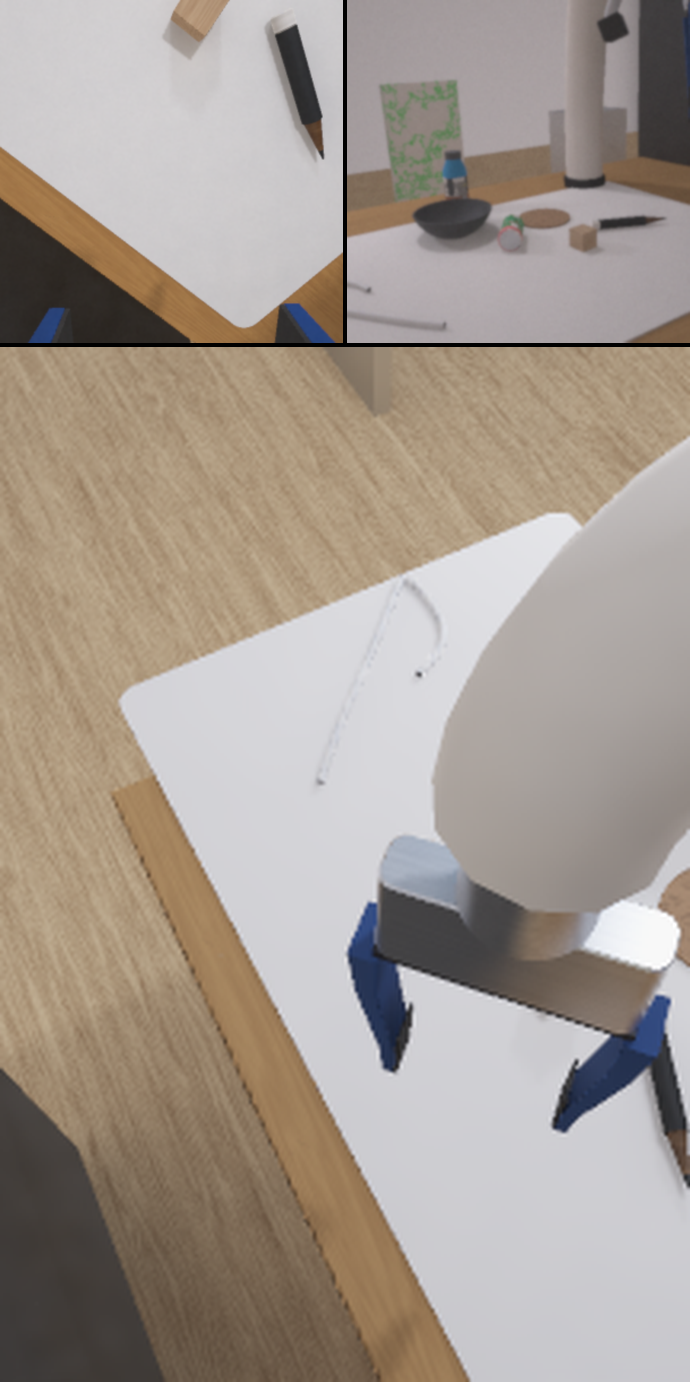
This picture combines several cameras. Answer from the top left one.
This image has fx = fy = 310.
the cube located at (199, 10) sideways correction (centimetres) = 2.6 to the right
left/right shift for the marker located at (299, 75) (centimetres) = 10.5 to the right
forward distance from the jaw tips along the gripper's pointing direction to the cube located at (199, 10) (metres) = 0.134
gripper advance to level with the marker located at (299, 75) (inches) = 5.8
